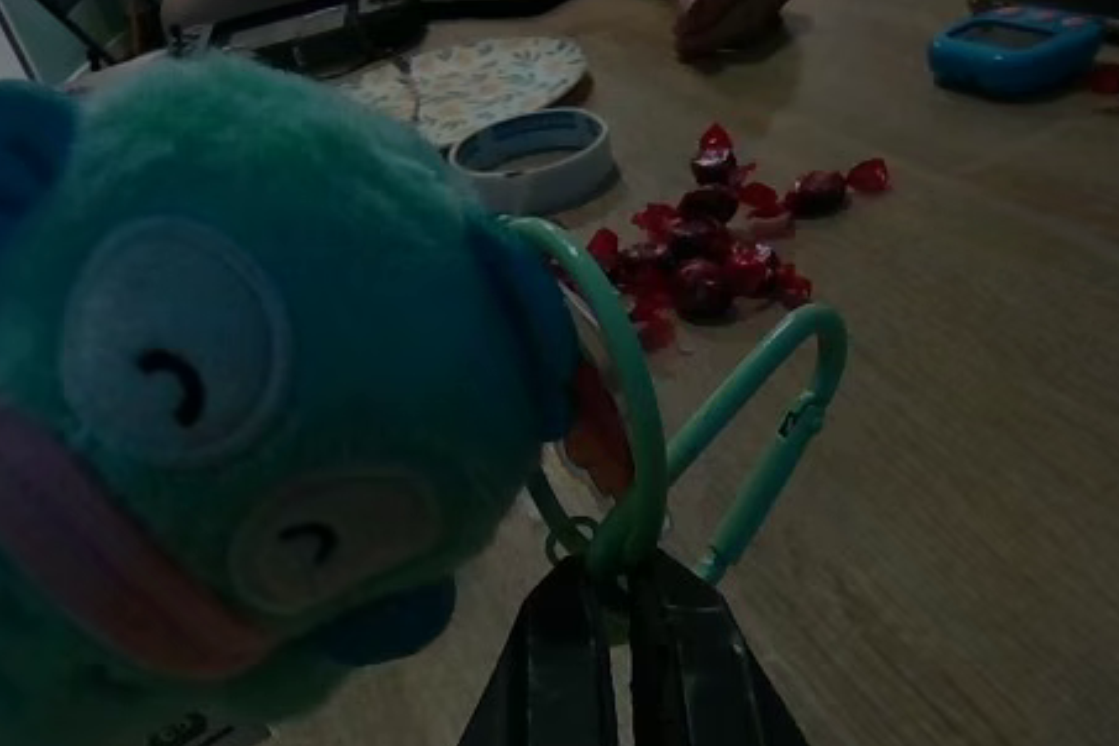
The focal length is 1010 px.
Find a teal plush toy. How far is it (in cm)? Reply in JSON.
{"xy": [151, 406], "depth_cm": 9.0}
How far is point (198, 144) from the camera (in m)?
0.092
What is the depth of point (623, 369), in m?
0.098
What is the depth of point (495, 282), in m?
0.099
